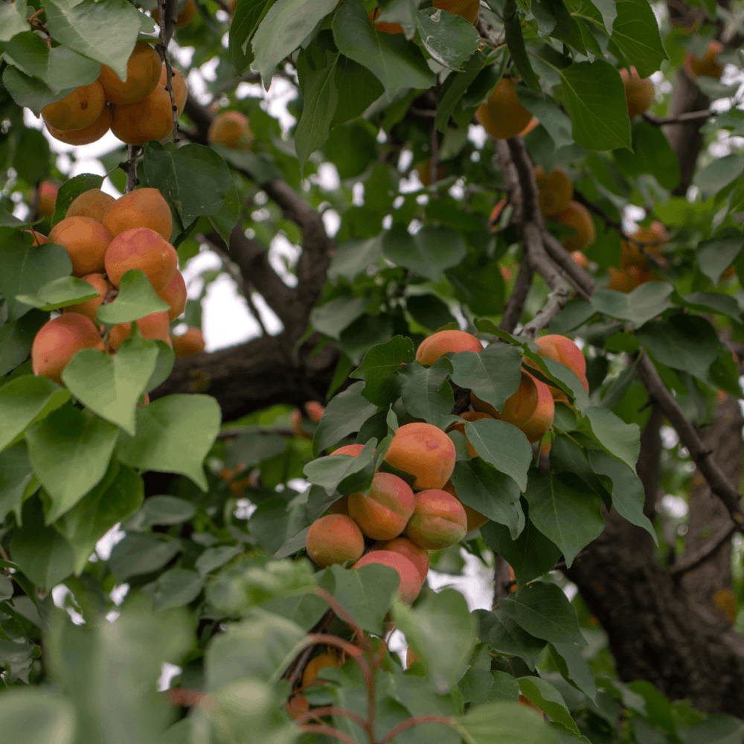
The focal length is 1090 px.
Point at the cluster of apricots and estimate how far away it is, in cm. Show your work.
Position in the image: (431, 473)
Opposite edges: (330, 565), (560, 337)
Size in pixels = √((560 - 330)² + (565 - 337)²) = 324 px
Real size ≈ 22.6 cm
Depth = focal length · real size / size in pixels = 1090 · 22.6 / 324 = 76.0 cm
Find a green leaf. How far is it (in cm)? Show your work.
Position in the image: (69, 455)
Opposite edges: (53, 521), (81, 411)
Size in pixels = √((81 - 53)² + (521 - 411)²) = 114 px
Real size ≈ 6.5 cm
Depth = focal length · real size / size in pixels = 1090 · 6.5 / 114 = 62.1 cm
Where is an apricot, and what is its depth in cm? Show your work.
Position in the image: (62, 344)
Opposite edges: (33, 369), (91, 320)
Size in pixels = √((91 - 33)² + (369 - 320)²) = 76 px
Real size ≈ 4.7 cm
Depth = focal length · real size / size in pixels = 1090 · 4.7 / 76 = 67.4 cm
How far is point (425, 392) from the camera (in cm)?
82.2
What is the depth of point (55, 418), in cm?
63.9
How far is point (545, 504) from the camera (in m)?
0.843
